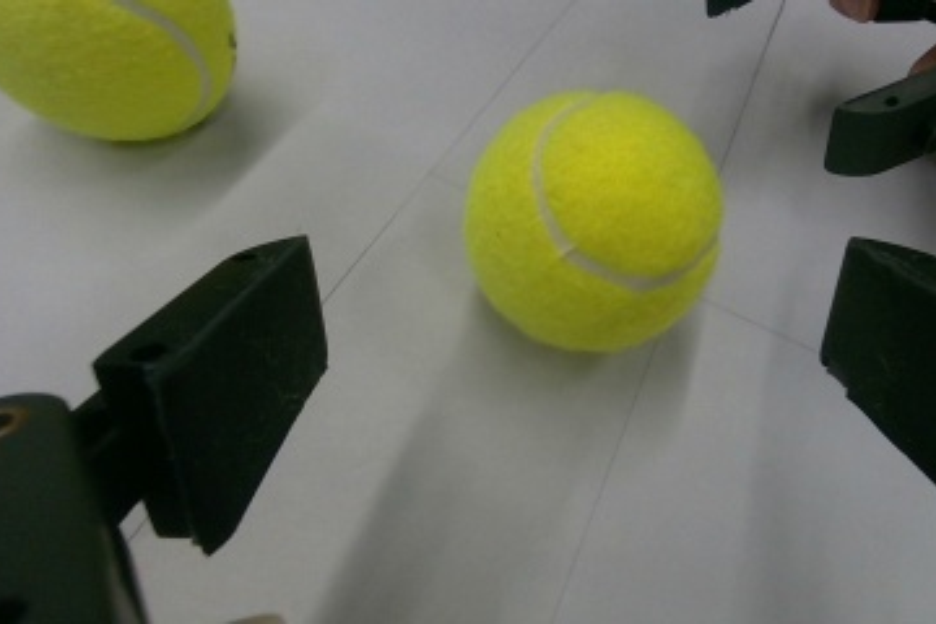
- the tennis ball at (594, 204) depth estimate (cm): 12
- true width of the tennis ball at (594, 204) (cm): 6
